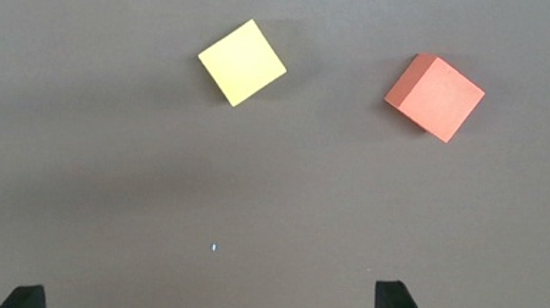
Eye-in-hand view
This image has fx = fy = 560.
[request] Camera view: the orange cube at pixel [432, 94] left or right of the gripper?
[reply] From what I can see, right.
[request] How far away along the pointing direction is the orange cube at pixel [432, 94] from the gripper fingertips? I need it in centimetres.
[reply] Roughly 37.5 centimetres ahead of the tips.
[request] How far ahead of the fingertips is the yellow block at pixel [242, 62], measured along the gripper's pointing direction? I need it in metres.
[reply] I'd say 0.372 metres.
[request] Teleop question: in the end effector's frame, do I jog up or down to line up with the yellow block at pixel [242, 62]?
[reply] Go up.
